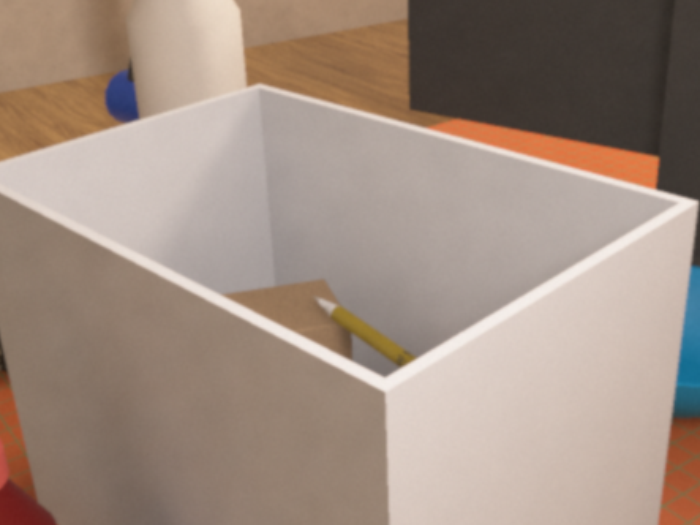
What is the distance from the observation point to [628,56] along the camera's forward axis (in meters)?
0.85

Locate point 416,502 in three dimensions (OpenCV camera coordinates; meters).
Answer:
(0.023, 0.084, 0.347)

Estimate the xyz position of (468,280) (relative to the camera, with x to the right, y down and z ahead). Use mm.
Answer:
(66, 10, 551)

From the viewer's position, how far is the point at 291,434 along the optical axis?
1.198 ft

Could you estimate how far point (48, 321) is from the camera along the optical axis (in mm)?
496

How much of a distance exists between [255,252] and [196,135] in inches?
3.91

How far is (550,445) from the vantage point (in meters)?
0.41

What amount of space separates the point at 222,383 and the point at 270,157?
278 millimetres

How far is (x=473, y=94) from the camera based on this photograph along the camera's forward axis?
0.96 metres

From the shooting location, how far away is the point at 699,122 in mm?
807

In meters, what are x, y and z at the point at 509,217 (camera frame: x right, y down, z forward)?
(0.082, -0.023, 0.513)

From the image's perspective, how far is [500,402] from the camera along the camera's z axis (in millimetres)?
368

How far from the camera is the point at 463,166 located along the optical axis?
1.720 feet

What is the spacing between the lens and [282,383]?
0.36m
